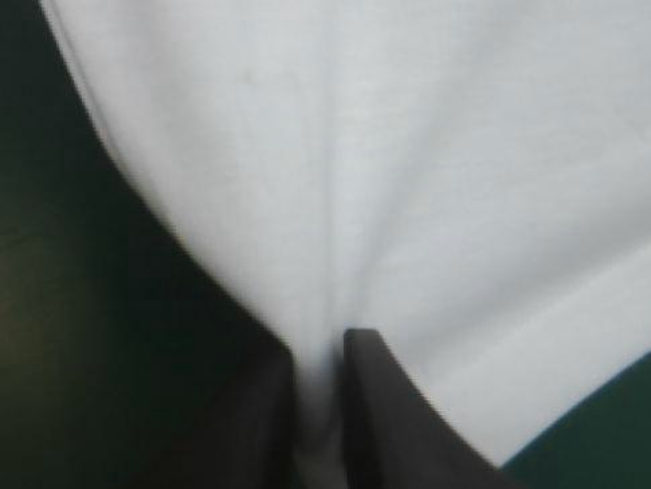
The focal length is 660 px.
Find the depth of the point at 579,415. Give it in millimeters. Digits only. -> 171
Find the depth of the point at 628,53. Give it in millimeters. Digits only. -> 169
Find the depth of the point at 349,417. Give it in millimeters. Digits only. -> 104
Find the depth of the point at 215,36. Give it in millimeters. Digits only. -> 141
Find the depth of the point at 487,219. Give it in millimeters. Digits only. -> 161
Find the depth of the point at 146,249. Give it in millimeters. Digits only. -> 151
